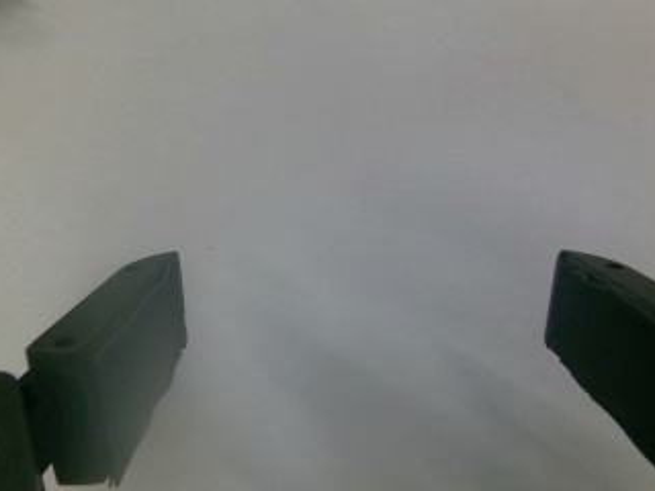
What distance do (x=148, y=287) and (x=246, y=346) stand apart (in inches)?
2.28

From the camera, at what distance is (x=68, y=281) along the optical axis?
15.3cm

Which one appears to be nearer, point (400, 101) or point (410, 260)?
point (410, 260)

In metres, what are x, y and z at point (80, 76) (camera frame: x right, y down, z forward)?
(-0.128, -0.088, 0.229)

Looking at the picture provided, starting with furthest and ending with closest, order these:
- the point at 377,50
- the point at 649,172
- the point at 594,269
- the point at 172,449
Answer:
1. the point at 377,50
2. the point at 649,172
3. the point at 172,449
4. the point at 594,269

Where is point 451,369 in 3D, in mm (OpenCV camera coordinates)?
(35, 35, 126)

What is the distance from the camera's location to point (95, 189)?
0.18m

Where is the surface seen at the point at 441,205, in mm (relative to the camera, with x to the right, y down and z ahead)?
(41, -14, 161)

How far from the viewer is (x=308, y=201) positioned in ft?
0.55

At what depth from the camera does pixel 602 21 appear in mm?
225

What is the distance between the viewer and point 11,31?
0.26m

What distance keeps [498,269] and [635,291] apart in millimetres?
69

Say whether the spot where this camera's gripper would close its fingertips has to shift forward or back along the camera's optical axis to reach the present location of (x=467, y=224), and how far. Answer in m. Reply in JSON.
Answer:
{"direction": "forward", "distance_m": 0.043}

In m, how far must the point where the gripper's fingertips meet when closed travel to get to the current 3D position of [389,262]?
0.04

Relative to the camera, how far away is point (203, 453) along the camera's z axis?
11.7cm

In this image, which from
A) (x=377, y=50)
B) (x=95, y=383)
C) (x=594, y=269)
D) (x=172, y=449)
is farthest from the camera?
(x=377, y=50)

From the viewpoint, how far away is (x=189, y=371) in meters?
0.13

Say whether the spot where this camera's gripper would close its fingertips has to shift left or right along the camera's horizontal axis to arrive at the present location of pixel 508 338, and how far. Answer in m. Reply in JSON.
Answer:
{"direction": "right", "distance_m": 0.045}

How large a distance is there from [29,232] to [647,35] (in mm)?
290

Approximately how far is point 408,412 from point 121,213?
126mm

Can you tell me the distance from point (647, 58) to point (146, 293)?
0.788ft

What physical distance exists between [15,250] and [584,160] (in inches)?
8.52

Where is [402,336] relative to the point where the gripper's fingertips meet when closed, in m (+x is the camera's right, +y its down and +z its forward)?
(0.014, 0.021, 0.020)

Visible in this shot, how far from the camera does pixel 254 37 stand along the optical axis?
239 mm

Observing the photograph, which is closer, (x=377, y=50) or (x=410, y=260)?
(x=410, y=260)

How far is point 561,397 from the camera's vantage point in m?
0.12

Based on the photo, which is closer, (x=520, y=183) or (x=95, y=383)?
(x=95, y=383)
